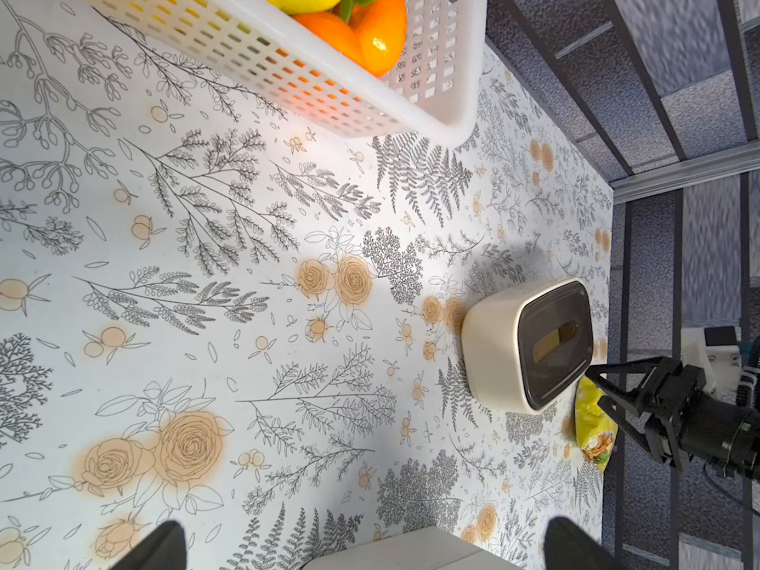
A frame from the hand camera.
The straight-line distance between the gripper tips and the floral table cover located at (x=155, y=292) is 7.5 inches.
